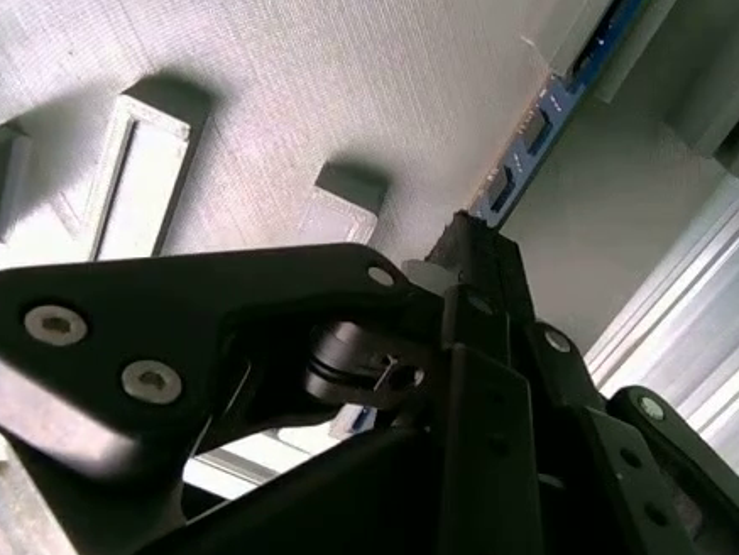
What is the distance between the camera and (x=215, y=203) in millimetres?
178

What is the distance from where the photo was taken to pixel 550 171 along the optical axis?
0.538ft

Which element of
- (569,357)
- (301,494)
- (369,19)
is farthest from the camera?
(369,19)

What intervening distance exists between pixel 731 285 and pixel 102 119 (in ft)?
0.56

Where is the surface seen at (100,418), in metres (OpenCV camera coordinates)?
(-0.027, 0.014, 0.070)

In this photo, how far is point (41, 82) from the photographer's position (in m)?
0.17

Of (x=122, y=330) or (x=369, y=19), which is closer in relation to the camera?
(x=122, y=330)

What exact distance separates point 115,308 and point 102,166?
8.9 centimetres

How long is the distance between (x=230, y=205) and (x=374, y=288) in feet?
0.26

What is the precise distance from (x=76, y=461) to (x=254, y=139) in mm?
110

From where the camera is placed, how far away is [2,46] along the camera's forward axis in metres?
0.16

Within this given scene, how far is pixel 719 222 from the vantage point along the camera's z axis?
17.0cm

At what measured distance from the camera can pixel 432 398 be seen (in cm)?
9.6

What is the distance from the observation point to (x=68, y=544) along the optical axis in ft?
0.22

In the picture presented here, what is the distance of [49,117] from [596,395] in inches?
5.64

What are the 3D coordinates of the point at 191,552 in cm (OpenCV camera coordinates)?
(-1.7, 2.6, 6.4)

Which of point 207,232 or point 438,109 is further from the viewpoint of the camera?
point 207,232

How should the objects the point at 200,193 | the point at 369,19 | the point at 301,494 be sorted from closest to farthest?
the point at 301,494, the point at 369,19, the point at 200,193

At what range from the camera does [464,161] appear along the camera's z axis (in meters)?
0.17

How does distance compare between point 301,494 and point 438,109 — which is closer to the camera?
point 301,494

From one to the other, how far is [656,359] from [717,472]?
93mm

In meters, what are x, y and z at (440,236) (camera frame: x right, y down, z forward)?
(0.019, -0.011, 0.175)

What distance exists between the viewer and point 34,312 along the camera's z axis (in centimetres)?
7.9
